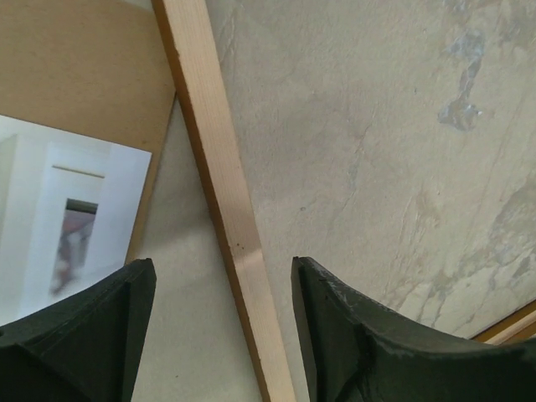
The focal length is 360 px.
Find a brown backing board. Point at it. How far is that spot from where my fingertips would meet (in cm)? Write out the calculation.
Where the fingertips would meet: at (223, 265), depth ≈ 14.8 cm
Brown backing board: at (267, 349), depth ≈ 19.8 cm
Ahead = object depth − fingertip depth = 19.8 − 14.8 = 5.0 cm
Right of the fingertips ≈ 2.2 cm
Down from the fingertips ≈ 5.5 cm
Straight-line distance = √(ahead² + right² + down²) = √(5.0² + 2.2² + 5.5²) = 7.8 cm
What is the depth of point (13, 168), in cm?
13.6
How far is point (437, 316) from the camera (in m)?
0.28
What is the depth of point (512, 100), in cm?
23.5
